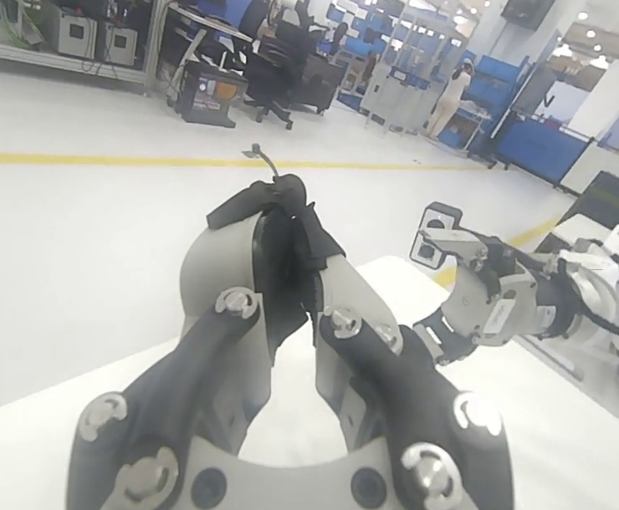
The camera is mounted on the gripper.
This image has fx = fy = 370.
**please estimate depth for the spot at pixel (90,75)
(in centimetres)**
Close to 281.7 cm.

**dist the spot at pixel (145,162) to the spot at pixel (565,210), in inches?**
They're about 209.5 in apart.

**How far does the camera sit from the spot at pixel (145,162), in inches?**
Roughly 85.0 in from the viewpoint.

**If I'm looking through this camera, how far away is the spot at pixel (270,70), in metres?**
Looks like 3.727 m.

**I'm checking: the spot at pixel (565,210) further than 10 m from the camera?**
no

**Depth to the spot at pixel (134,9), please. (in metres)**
Approximately 2.667 m.

